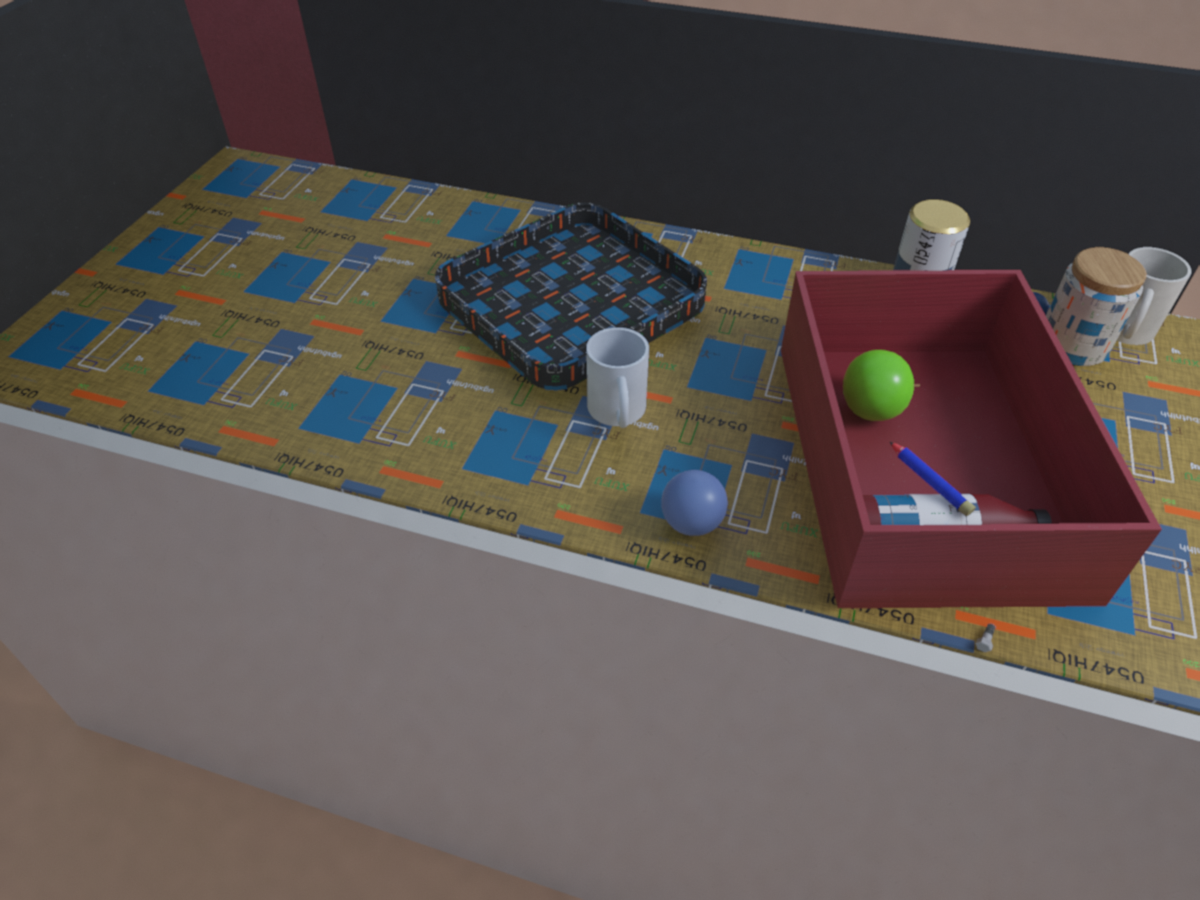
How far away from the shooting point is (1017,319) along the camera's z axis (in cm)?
104.6

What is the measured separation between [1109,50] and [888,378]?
3.017m

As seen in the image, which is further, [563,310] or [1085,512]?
[563,310]

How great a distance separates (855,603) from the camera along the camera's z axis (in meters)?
0.873

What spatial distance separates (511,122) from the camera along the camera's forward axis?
1.648m

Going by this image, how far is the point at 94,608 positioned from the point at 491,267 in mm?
656

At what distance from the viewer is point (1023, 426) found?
103.3cm

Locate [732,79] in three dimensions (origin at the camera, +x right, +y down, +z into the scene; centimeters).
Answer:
(21.3, -59.7, 146.8)

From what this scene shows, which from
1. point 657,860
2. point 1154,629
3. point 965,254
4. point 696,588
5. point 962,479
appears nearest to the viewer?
point 696,588

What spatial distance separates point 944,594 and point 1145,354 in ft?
1.682

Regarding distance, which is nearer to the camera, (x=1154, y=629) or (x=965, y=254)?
(x=1154, y=629)

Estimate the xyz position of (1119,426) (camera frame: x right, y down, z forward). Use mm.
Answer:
(597, -27, 1048)

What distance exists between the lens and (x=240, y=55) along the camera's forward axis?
2.168 m

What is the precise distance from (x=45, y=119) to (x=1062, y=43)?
3.350 metres

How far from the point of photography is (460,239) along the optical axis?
130.5 centimetres

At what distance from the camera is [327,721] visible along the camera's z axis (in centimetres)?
112.1

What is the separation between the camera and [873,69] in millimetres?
1390
